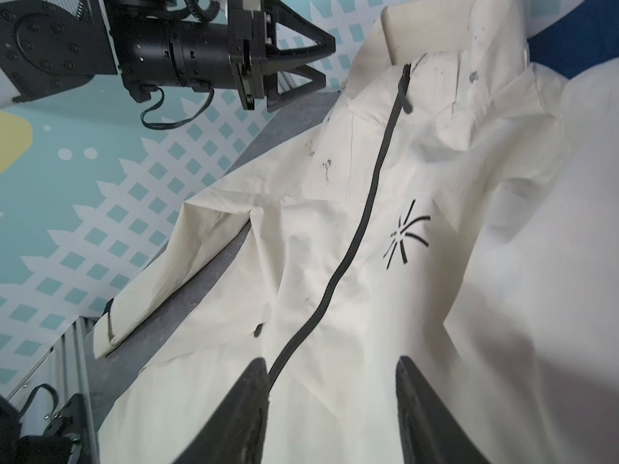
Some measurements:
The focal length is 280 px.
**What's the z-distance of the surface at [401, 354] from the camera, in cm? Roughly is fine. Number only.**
15

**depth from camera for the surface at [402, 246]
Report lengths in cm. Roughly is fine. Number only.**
19

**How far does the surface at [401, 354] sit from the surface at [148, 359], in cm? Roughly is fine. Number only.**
47

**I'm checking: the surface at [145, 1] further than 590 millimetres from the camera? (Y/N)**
N

